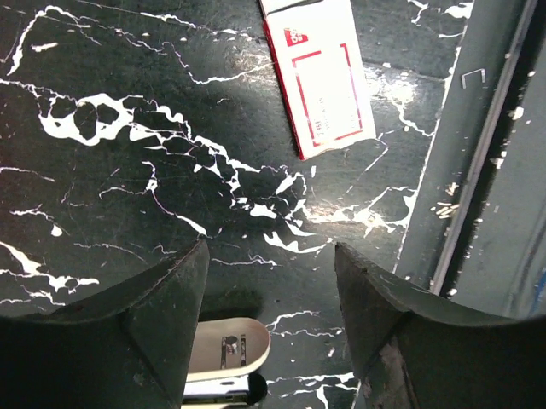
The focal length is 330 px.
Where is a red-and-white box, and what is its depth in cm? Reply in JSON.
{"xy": [311, 33], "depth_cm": 15.1}
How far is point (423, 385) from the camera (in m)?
0.066
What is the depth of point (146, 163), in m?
0.171
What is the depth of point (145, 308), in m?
0.080
